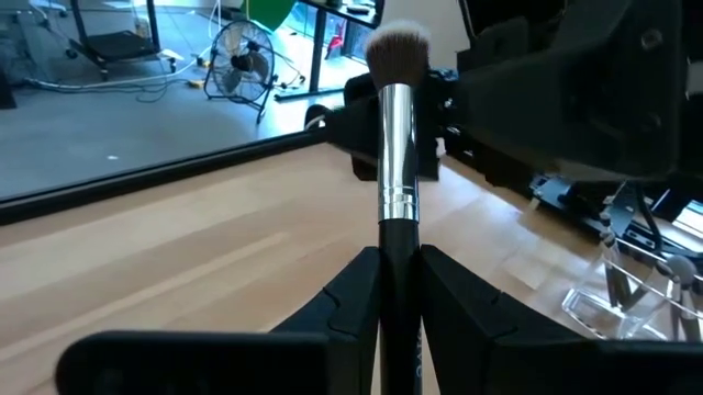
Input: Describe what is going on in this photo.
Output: A black gripper holds an upright brush with a dark handle and a shiny silver collar above a pale wooden table. Black robotic equipment is on the right, near a clear container with utensils in it. Beyond the table is a room with a grey floor and a standing fan.
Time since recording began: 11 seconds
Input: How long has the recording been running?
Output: 11 seconds
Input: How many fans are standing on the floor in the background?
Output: One
Input: The gripper should point straight at the makeup brush @ [397, 154]. How far must it move in each in-plane direction? No need to be exact. Don't use digits.
Output: Zero centimetres right / three centimetres up
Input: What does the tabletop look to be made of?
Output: Light-coloured wood
